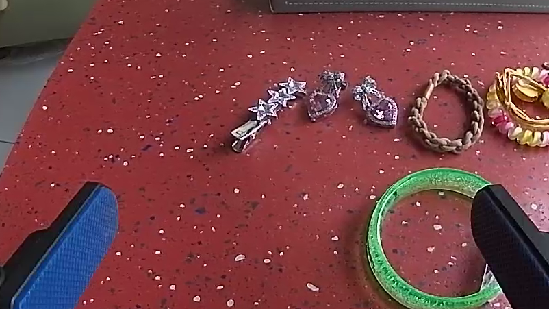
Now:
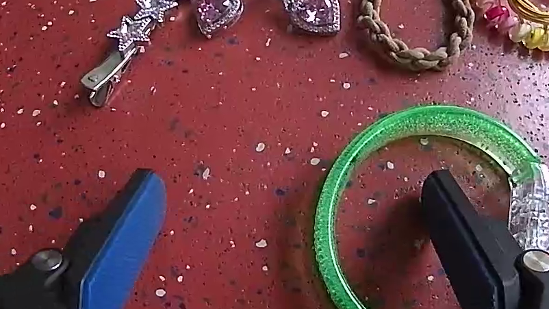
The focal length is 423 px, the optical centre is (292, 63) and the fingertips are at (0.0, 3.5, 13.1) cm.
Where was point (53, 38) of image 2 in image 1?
[204, 106]
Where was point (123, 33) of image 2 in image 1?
[260, 110]
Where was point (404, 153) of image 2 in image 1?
[428, 198]
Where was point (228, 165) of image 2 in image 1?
[320, 194]
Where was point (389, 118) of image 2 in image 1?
[420, 174]
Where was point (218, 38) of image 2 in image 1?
[320, 121]
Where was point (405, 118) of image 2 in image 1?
[430, 175]
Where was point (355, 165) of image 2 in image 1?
[397, 201]
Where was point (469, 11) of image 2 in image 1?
[481, 118]
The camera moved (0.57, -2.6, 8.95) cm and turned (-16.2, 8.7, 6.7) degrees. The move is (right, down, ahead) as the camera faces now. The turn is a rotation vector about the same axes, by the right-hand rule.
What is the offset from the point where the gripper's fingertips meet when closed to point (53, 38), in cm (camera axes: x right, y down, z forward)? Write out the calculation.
Match in image 1: (204, 106)
Lens distortion: too large to triangulate
Estimated depth ≈ 15.6 cm
Right of the camera ≈ -9.9 cm
Down from the camera ≈ -1.1 cm
From the fingertips = (right, down, depth) - fingertips = (-9.9, -1.1, 15.6) - (0.0, 3.5, 13.1) = (-9.9, -4.6, 2.5) cm
Between the fingers? no
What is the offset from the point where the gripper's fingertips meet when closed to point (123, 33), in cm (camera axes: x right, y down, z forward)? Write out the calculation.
Match in image 1: (260, 110)
Lens distortion: too large to triangulate
Estimated depth ≈ 14.4 cm
Right of the camera ≈ -6.1 cm
Down from the camera ≈ -1.1 cm
From the fingertips = (right, down, depth) - fingertips = (-6.1, -1.1, 14.4) - (0.0, 3.5, 13.1) = (-6.1, -4.6, 1.3) cm
Between the fingers? no
